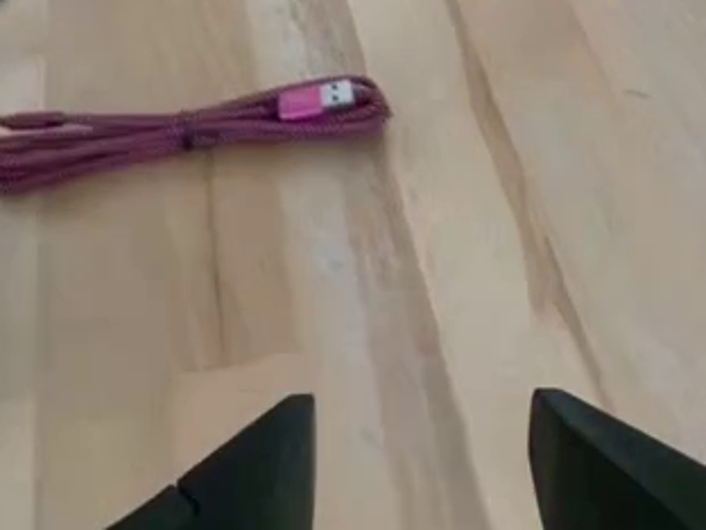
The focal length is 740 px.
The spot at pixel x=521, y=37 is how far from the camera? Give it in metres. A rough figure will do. 0.32 metres
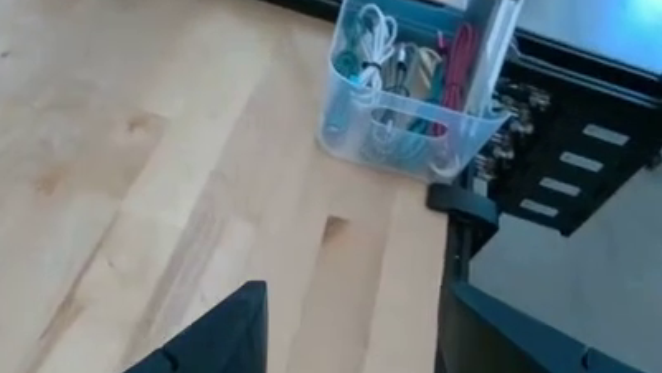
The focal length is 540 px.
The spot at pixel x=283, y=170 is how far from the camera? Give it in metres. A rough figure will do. 0.42 metres
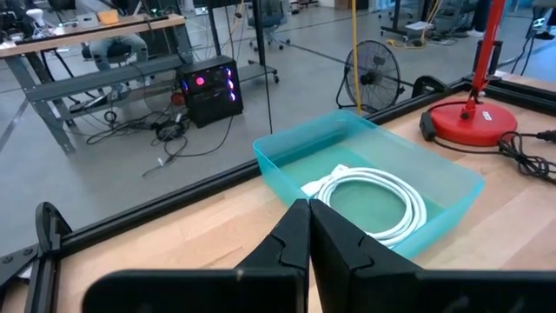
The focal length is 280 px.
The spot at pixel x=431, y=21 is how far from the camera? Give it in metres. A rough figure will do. 4.26 metres
